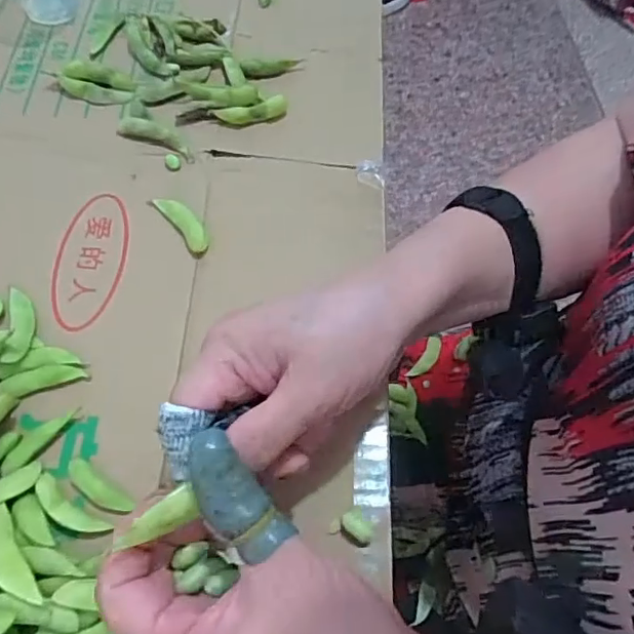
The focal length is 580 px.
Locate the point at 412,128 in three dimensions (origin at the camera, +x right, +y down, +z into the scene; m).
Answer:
(0.221, -0.434, 1.341)

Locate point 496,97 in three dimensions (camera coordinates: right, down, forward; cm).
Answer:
(43.0, -52.6, 139.6)

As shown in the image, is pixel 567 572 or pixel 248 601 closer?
pixel 248 601

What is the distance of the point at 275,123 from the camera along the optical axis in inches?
16.19

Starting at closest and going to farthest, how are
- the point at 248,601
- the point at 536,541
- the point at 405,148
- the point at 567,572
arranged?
the point at 248,601, the point at 567,572, the point at 536,541, the point at 405,148

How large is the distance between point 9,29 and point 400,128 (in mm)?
1023

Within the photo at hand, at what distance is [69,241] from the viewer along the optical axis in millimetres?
360

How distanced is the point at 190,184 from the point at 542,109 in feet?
4.079

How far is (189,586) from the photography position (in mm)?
227

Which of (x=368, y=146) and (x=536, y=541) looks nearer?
(x=536, y=541)

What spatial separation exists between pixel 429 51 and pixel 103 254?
134.0cm

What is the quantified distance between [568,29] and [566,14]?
0.150 ft

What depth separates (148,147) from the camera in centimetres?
39.0

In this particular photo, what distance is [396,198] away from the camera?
1.270 meters

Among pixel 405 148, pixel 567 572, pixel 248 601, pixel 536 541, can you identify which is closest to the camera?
pixel 248 601

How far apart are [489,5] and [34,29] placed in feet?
4.723

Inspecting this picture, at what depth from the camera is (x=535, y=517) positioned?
0.357m

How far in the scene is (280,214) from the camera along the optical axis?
0.379m

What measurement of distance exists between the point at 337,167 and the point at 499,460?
0.237 metres

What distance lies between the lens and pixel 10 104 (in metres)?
0.409

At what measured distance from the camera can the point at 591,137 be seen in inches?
13.49

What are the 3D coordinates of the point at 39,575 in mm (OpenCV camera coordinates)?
(-126, 117, 264)

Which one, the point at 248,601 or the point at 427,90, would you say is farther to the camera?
the point at 427,90
